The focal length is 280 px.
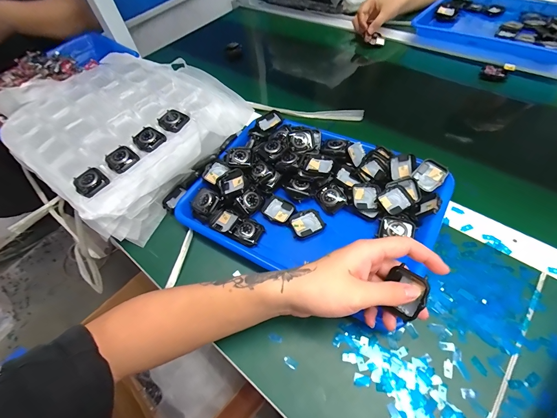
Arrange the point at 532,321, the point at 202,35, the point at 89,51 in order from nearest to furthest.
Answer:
the point at 532,321, the point at 89,51, the point at 202,35

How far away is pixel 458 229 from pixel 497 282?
0.07m

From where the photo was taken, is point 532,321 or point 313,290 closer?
point 313,290

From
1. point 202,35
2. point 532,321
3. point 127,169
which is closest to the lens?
point 532,321

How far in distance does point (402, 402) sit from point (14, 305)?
5.225 feet

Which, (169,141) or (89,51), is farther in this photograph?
(89,51)

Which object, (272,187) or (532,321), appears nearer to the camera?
(532,321)

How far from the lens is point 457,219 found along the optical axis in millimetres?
371

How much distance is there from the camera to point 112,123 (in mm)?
452

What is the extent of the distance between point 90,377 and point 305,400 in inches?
8.38

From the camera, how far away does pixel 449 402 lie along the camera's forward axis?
267 mm

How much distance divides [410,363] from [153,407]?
878 millimetres

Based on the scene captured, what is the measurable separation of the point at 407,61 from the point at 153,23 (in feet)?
3.81

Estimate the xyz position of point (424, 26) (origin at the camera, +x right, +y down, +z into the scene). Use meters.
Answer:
(0.334, -0.419, 0.631)

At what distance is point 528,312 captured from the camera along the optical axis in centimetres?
30.1

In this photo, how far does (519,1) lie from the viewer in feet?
2.04

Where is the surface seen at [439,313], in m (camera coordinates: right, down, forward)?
(0.182, 0.118, 0.311)

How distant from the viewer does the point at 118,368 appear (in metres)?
0.29

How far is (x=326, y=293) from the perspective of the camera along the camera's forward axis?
240 mm

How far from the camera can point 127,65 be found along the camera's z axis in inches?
21.19

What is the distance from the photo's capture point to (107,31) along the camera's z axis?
609 millimetres

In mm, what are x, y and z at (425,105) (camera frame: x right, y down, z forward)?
(808, -567, 1509)

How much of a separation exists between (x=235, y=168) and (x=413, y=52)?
0.52 meters
